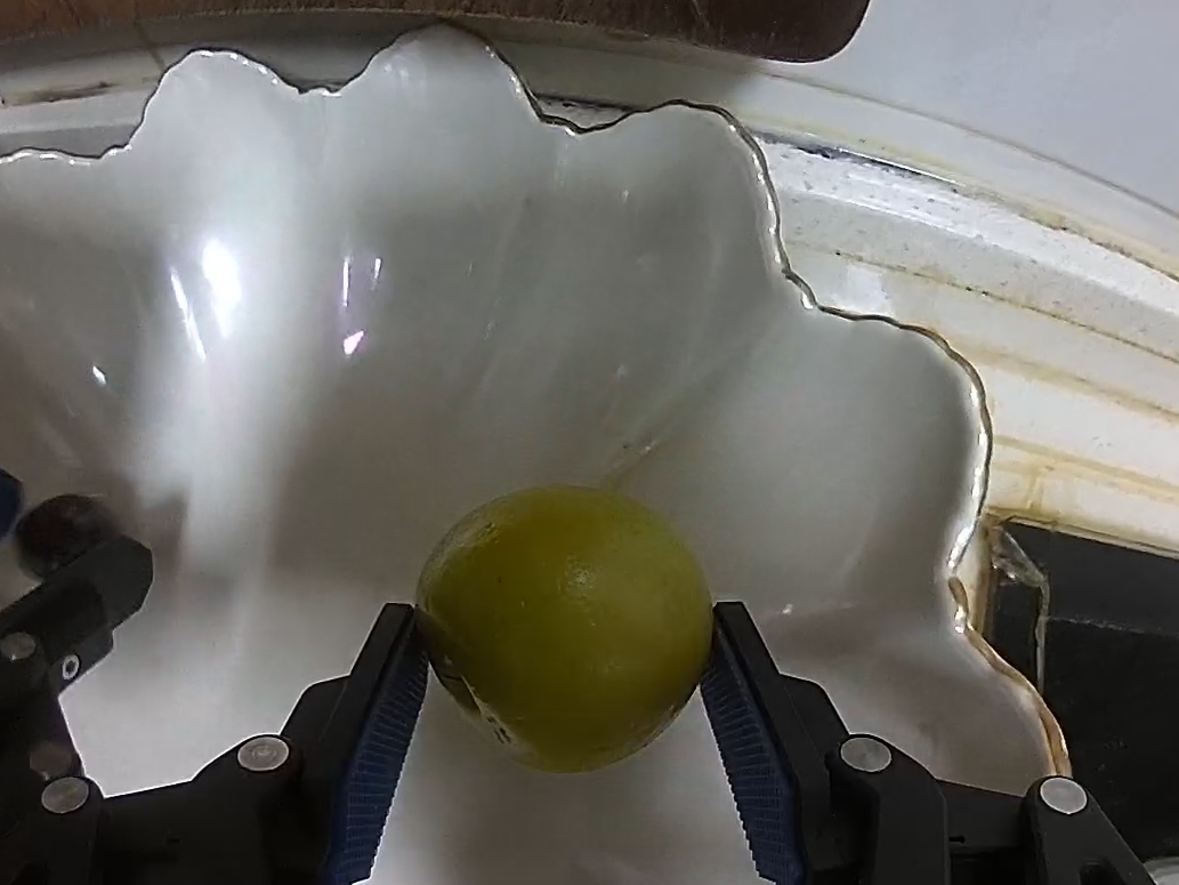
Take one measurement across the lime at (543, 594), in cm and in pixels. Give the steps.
Actual span ≈ 4.5 cm
Opposite edges: (465, 516), (669, 719)
Span in the image = sqrt((669 - 465)^2 + (719 - 516)^2) = 288 px
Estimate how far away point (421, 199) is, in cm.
15.2
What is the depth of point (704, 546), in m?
0.140
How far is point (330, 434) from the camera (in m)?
0.167
